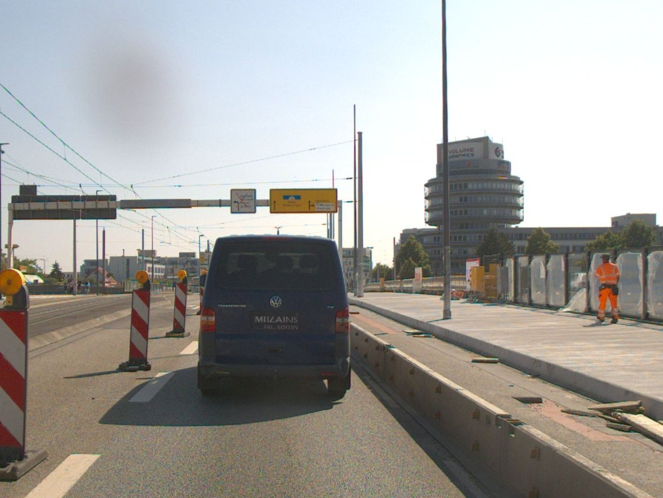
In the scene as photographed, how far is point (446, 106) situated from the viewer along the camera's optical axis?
85.3ft

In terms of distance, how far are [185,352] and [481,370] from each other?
5650 mm

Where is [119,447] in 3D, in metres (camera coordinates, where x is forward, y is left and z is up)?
(7.37, 1.83, -1.64)

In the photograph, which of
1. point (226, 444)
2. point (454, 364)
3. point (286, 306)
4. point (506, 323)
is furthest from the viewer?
point (506, 323)

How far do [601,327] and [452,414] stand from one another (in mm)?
13296

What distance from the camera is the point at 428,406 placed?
29.9ft

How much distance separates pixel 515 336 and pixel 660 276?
582 cm

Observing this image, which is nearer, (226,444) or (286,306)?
(226,444)

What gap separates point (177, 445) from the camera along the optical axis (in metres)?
7.47

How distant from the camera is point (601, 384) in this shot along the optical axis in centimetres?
1179

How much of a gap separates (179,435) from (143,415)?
1.21m

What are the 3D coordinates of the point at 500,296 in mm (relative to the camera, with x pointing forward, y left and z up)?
(36757, -7091, -1892)

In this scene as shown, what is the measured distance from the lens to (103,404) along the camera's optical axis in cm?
976

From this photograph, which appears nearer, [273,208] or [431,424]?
[431,424]

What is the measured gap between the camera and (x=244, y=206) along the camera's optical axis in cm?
7398

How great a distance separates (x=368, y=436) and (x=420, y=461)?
1174 mm

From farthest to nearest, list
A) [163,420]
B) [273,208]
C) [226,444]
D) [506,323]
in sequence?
[273,208] → [506,323] → [163,420] → [226,444]

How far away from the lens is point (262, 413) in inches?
367

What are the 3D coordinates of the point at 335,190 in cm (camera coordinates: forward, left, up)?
(7435, -32, 482)

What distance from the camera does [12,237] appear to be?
73.4 metres

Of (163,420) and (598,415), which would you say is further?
(598,415)

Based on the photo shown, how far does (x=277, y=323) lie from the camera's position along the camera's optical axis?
32.5ft

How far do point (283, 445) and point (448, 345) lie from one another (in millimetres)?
12607
